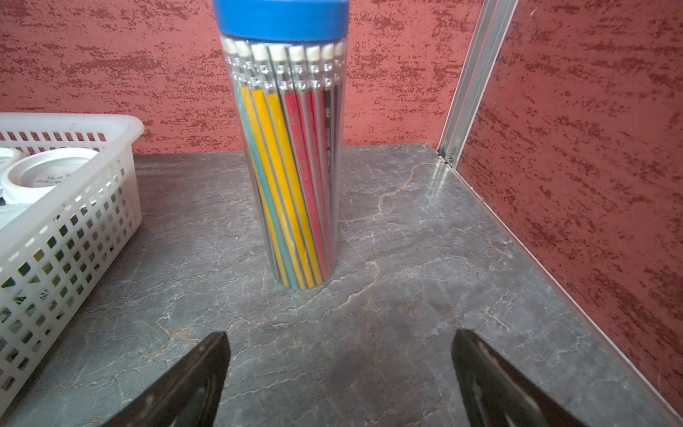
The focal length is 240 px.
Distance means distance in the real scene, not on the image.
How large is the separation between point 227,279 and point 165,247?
88mm

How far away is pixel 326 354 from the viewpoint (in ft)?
0.627

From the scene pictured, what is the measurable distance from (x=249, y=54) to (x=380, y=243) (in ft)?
0.706

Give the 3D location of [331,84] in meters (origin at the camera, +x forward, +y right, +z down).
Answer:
(0.127, -0.003, -0.062)

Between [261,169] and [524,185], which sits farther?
[524,185]

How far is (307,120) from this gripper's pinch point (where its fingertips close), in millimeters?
103

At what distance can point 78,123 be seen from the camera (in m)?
0.239

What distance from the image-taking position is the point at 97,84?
350 mm

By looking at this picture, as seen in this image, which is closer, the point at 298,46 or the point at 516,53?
the point at 298,46

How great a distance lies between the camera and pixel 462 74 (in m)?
0.416

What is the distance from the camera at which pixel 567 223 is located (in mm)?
290

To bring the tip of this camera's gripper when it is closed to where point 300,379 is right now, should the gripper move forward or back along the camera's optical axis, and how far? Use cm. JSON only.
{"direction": "forward", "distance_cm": 8.3}

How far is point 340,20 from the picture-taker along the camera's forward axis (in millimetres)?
114

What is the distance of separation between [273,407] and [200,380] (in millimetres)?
112

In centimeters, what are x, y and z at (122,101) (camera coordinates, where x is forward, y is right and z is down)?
(36.9, -33.0, -15.5)

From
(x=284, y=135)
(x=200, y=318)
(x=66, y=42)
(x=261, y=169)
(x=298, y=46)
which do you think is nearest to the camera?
(x=298, y=46)

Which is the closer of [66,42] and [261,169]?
[261,169]

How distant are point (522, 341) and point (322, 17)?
0.865ft

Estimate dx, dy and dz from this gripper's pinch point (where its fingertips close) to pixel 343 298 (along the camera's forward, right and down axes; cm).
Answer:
(13.2, 0.6, 2.8)

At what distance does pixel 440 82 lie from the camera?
0.425 m

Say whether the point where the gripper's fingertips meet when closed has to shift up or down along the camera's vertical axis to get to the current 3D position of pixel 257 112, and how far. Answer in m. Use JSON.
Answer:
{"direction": "up", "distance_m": 0.099}

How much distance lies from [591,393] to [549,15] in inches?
14.76

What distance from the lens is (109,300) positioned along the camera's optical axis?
8.55 inches

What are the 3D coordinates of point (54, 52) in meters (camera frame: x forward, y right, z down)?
(0.321, -0.379, -0.196)

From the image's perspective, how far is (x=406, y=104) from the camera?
44.1 centimetres

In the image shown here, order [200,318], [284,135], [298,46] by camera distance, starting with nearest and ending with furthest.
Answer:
1. [298,46]
2. [284,135]
3. [200,318]

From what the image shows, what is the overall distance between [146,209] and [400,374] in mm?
339
